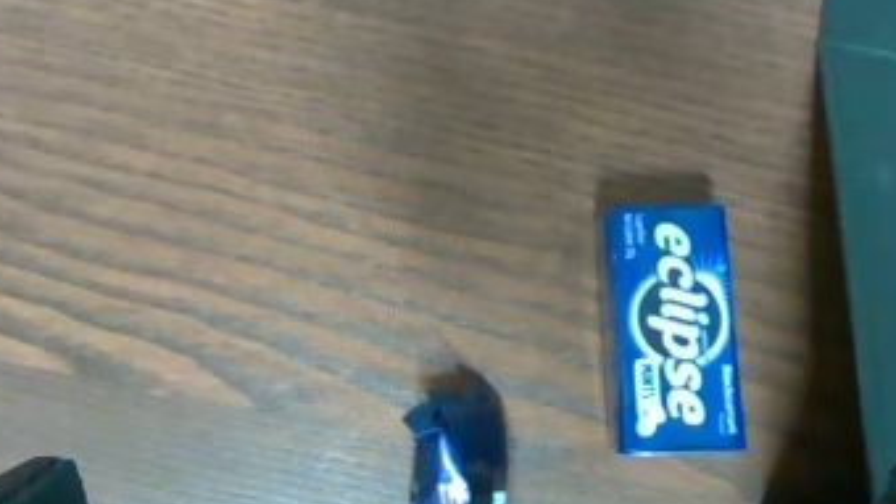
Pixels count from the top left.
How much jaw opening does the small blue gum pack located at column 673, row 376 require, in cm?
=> Somewhere near 4 centimetres.
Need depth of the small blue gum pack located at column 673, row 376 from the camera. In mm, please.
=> Close to 261 millimetres.
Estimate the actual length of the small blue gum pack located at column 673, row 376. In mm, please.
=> Around 76 millimetres long.
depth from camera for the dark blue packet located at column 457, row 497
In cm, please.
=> Somewhere near 25 centimetres.
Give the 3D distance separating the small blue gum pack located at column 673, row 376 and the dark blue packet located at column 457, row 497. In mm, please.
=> 74 millimetres
